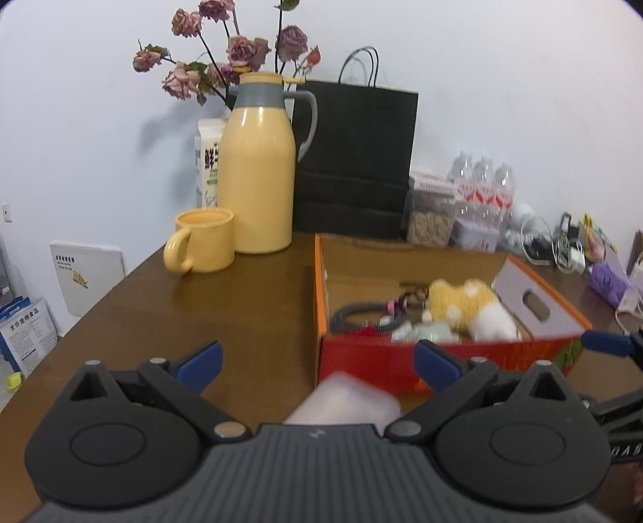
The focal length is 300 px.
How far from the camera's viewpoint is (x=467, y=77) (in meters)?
0.565

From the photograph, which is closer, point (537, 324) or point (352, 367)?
point (352, 367)

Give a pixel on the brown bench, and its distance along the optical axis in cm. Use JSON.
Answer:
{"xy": [249, 298], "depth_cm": 39.0}

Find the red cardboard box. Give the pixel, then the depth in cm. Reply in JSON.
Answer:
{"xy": [362, 358], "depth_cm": 22.2}

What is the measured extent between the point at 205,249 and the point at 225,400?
25.4cm

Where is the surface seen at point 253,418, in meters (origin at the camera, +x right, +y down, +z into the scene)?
(-0.054, 0.124, 0.222)

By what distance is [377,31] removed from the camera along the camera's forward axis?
1.769 ft

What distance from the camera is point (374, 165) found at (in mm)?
582

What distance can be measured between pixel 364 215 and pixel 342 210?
4.8cm

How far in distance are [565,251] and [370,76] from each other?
28.03 inches

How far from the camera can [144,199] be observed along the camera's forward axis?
75.3cm

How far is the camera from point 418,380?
0.238m

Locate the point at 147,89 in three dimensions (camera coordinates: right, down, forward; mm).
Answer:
(-471, -491, 616)

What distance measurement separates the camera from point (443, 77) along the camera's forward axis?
1.886 feet

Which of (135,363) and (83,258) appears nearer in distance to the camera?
(135,363)

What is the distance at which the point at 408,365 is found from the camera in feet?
0.747

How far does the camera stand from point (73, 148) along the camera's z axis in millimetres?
681

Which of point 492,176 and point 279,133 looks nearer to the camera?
point 279,133

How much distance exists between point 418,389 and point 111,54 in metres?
1.081
